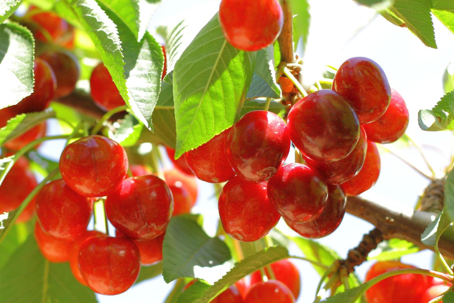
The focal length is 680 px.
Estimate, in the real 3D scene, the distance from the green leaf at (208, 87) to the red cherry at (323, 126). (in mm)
43 mm or so.
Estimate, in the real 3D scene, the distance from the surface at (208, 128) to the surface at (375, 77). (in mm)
63 mm or so.
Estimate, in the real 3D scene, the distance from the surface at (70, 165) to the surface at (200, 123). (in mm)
63 mm or so.
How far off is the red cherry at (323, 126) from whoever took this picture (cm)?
Somewhere near 22.3 cm.
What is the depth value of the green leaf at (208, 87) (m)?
0.236 m from the camera.
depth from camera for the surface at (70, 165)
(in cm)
It's 26.8 cm away.
